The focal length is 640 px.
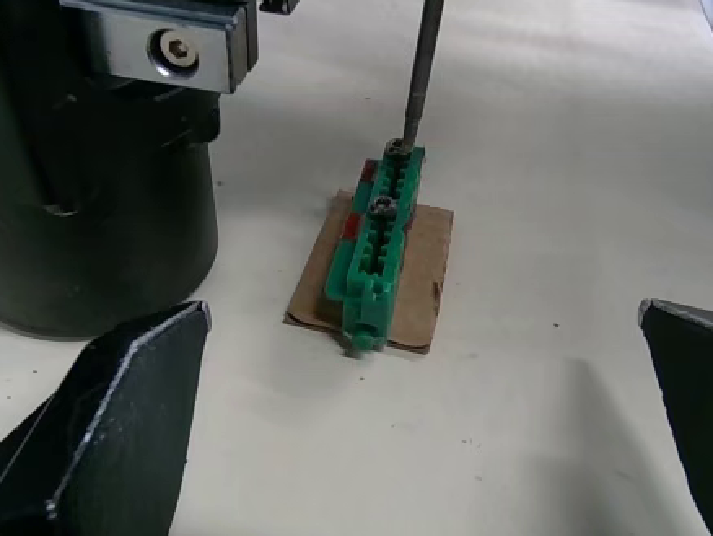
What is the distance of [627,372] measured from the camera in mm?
122

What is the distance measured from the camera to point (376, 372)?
119 millimetres

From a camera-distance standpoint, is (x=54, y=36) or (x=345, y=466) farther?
(x=345, y=466)

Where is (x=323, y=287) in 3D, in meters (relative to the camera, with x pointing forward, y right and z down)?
(0.131, -0.007, 0.004)

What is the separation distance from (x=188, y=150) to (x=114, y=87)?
0.074ft

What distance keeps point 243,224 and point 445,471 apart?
0.071m

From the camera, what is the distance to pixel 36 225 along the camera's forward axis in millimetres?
96

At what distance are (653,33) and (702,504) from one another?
210 mm

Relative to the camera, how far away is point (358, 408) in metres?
0.113

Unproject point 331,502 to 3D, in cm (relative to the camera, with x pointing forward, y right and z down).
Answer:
(10.1, -0.4, 3.7)

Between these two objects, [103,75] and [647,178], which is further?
[647,178]

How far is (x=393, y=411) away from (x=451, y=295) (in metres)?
0.031

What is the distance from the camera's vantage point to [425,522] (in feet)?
0.327

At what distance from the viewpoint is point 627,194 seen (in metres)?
0.165

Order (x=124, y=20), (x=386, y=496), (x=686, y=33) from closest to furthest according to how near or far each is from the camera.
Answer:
(x=124, y=20) → (x=386, y=496) → (x=686, y=33)

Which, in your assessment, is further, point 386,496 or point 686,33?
point 686,33

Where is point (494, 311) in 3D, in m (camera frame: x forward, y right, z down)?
(0.132, 0.028, 0.009)

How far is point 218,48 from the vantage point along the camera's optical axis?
0.075 meters

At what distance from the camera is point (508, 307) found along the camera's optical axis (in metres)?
0.133

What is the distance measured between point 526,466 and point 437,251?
50 millimetres

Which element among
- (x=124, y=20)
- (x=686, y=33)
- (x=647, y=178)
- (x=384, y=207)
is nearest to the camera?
(x=124, y=20)

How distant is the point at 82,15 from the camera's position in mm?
75

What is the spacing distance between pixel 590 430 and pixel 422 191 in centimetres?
7.1
